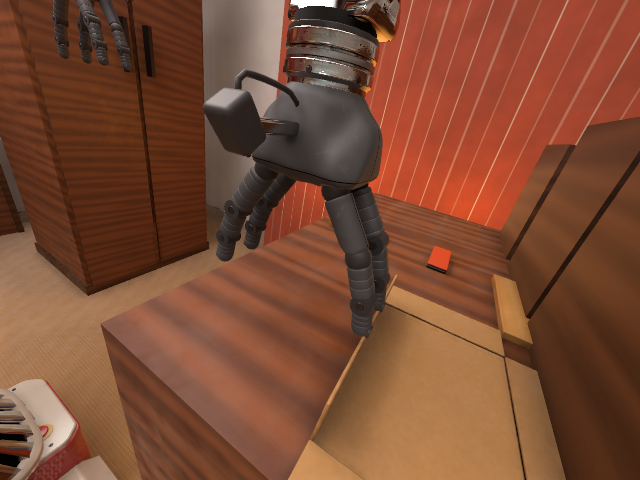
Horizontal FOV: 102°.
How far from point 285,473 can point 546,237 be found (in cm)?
48.1

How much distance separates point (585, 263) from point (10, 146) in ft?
7.175

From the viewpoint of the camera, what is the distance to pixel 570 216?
0.360 meters

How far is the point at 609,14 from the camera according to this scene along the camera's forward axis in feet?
2.711

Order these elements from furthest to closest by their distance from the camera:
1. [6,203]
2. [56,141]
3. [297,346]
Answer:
[6,203] > [56,141] > [297,346]

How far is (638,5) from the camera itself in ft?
2.605

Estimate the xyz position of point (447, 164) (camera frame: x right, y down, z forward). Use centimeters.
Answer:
(58.5, -34.6, 117.8)

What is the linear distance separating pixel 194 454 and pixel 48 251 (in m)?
2.009

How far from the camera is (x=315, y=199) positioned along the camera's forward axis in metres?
1.588

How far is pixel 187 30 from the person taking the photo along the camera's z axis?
1.333m

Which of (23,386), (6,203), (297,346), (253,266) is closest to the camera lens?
(297,346)

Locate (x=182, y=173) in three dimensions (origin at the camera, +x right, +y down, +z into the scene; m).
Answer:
(-0.851, -0.412, 1.590)

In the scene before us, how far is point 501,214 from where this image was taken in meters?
1.133

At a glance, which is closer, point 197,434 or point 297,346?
point 197,434

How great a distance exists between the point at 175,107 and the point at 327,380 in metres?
1.666

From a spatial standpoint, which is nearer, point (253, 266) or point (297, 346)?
point (297, 346)

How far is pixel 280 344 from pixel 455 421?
0.563ft

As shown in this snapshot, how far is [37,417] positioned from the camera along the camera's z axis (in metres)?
0.682

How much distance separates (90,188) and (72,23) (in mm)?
647

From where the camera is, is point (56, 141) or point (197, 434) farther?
point (56, 141)

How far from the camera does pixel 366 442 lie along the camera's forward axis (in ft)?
0.642

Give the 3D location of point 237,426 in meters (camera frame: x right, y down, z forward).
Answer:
(-0.062, 0.141, 0.194)

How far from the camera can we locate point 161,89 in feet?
4.355
